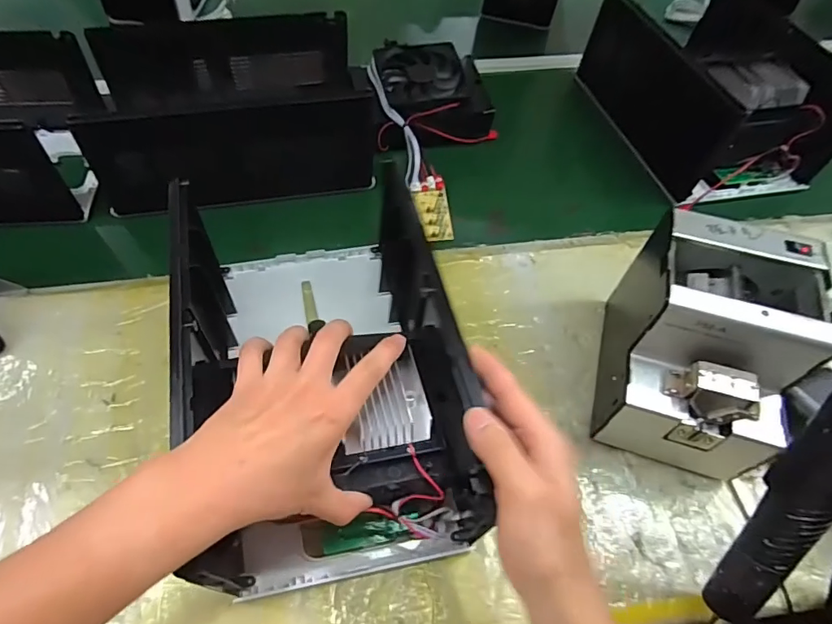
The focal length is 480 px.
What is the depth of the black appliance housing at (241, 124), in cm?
62.8
